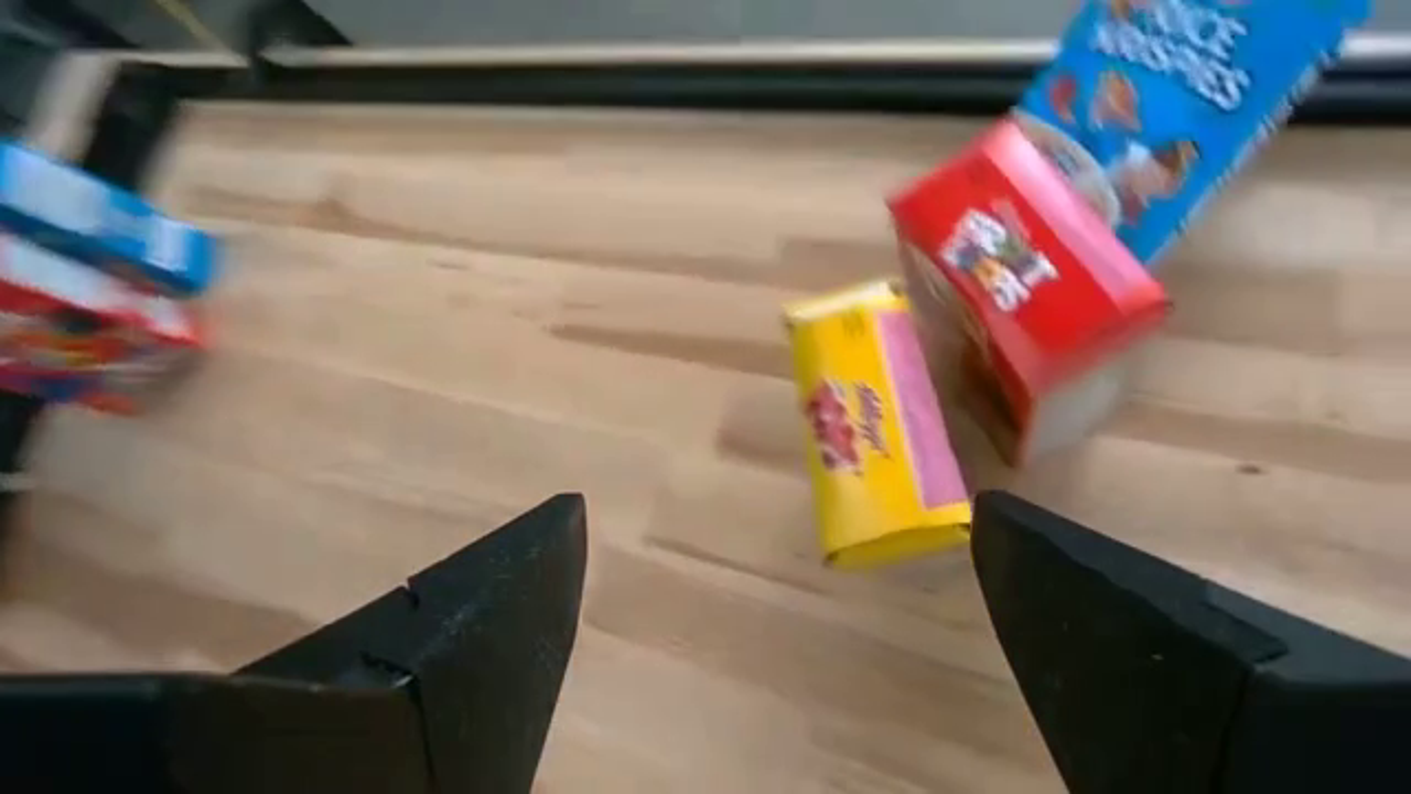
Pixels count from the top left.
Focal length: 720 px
Input: Please work out how wide the yellow cereal carton @ (889, 486) is.
Output: Approx. 3.5 cm
Input: I'm curious how long the yellow cereal carton @ (889, 486) is.
Output: Approx. 7.4 cm
Input: Camera distance of the yellow cereal carton @ (889, 486)?
Output: Approx. 18.4 cm
